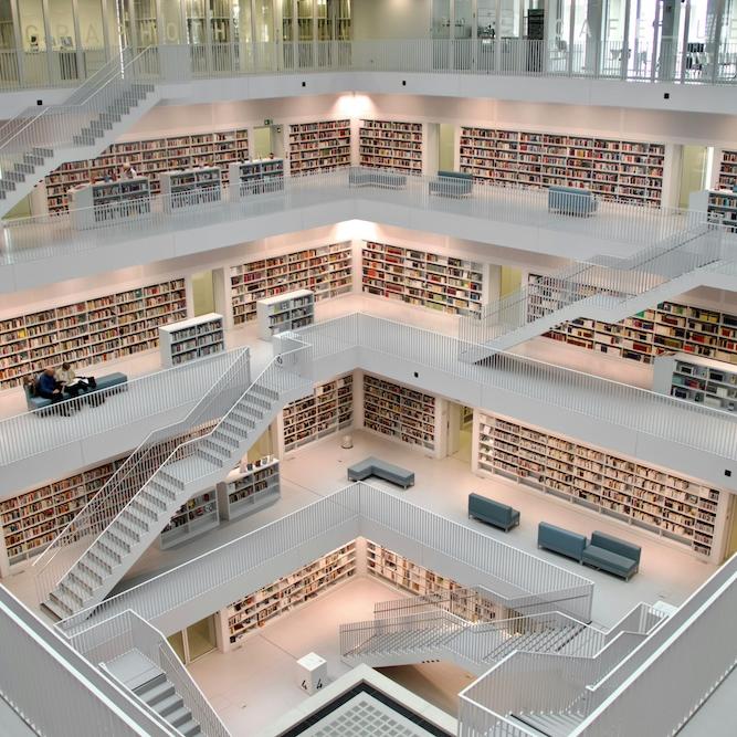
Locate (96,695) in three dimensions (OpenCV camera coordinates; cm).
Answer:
(-135, 162, 445)

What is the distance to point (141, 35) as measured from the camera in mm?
18625

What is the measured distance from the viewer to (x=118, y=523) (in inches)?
606

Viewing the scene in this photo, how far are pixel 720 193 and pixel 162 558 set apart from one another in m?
12.1

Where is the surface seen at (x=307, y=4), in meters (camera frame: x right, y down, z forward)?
(-1.45, -8.65, 21.39)

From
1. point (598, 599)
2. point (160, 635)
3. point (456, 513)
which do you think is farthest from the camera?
point (456, 513)

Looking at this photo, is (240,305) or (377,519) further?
(240,305)

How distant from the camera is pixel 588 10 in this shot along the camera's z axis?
1855 cm

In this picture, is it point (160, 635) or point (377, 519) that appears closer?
point (160, 635)

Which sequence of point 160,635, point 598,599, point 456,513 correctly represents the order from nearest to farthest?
point 160,635, point 598,599, point 456,513

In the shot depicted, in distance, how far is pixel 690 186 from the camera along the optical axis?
18.4 m

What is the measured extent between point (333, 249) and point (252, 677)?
10.5 metres

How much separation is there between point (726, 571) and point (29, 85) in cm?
1559

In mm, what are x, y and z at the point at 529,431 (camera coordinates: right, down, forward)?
(3388, 1323, 18891)

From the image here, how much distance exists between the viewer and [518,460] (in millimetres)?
19266

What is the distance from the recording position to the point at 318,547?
1730 cm

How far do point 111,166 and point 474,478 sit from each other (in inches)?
407

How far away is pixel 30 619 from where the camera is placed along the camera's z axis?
5164 mm

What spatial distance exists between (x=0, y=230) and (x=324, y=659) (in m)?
9.87

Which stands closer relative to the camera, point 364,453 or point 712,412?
point 712,412

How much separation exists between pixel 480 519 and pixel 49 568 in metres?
8.16

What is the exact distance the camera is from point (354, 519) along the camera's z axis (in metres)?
17.8

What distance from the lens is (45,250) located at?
1603cm
